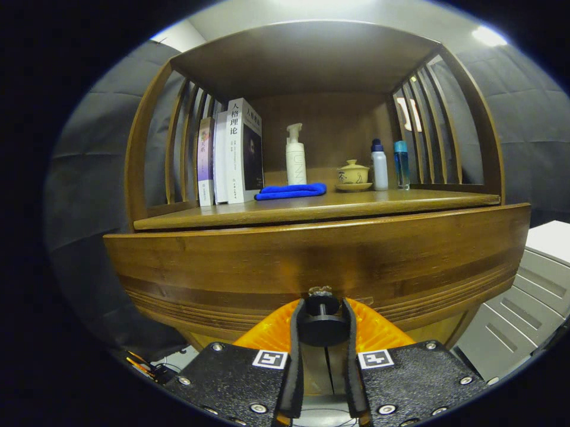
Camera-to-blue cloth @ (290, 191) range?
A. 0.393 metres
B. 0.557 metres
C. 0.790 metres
A. 0.393 metres
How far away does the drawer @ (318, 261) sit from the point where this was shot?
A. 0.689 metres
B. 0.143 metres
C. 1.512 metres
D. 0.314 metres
B. 0.143 metres
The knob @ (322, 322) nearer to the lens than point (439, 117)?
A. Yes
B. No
A. Yes
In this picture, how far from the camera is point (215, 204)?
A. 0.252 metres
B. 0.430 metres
B. 0.430 metres
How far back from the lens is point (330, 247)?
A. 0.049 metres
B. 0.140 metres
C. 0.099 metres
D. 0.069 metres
B. 0.140 metres
